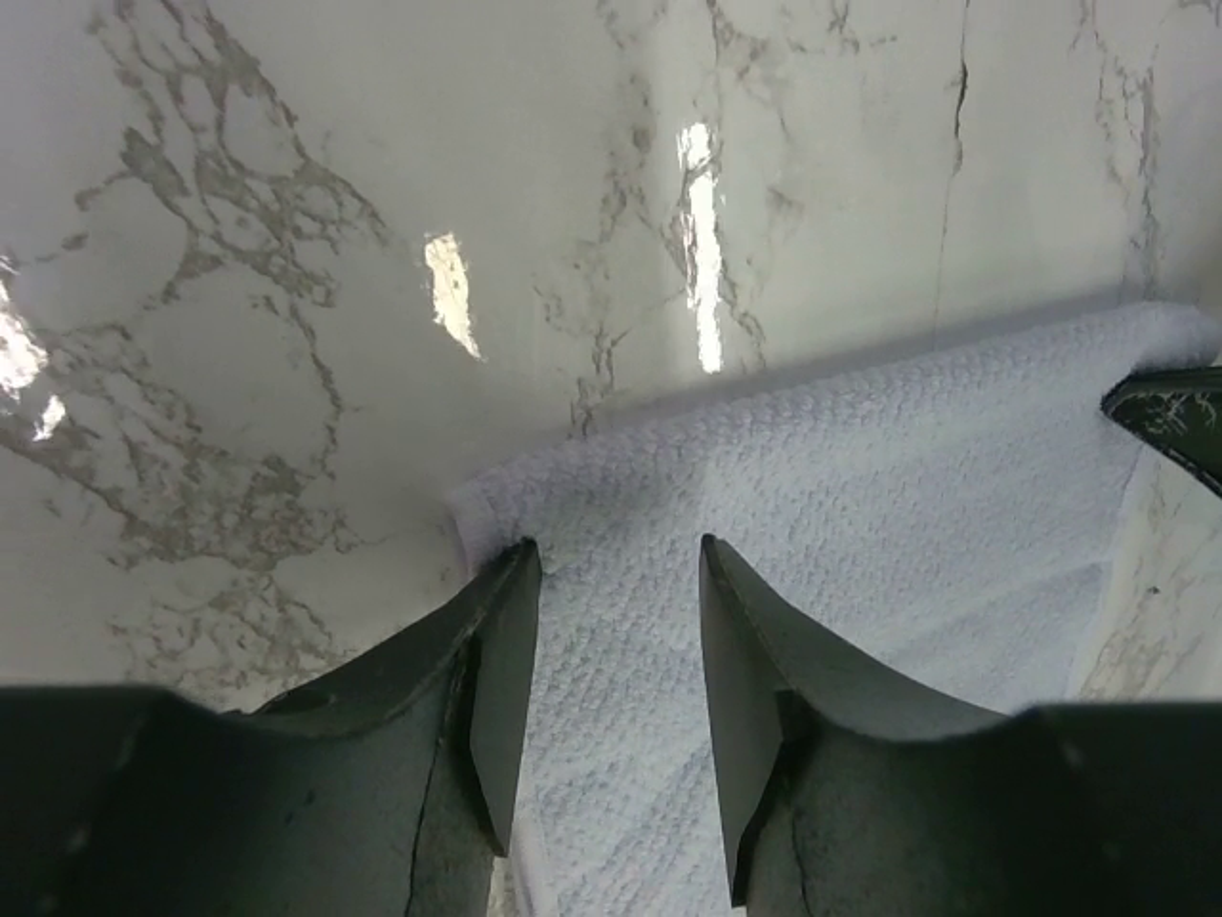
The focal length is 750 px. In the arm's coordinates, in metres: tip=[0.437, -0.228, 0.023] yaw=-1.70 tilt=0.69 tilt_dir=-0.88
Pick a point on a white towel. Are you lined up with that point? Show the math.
White towel: pixel (927, 501)
Going straight down, the gripper lands at: (595, 539)
Gap right in the image ≈ 0.102 m
Gap up in the image ≈ -0.016 m, after correcting for the viewing angle (in raw pixels, the point is above the landing spot)
Image right, in the arm's axes = (cos(yaw), sin(yaw)) = (cos(-1.70), sin(-1.70)) = (-0.129, -0.992)
Image up, in the arm's axes = (-sin(yaw), cos(yaw)) = (0.992, -0.129)
Move = gap right × image right + gap up × image up = 0.102 × (-0.129, -0.992) + (-0.016) × (0.992, -0.129) = (-0.029, -0.099) m
New position = tip + move = (0.437, -0.228) + (-0.029, -0.099) = (0.408, -0.327) m
Length of the move = √((-0.029)² + (-0.099)²) = 0.103 m
Lined up (within 0.02 m)? 0.103 ≥ 0.02, so no
